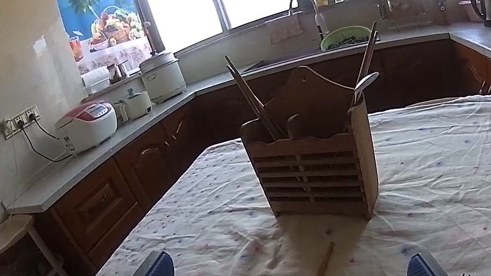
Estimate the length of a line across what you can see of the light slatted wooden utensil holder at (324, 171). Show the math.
Physical size ≈ 19.1 cm
Edge pixels: (295, 69), (319, 214)
Size in the image = √((319 - 295)² + (214 - 69)²) = 147 px
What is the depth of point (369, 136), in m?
0.359
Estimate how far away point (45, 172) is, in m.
1.184
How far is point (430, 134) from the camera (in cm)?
49.4
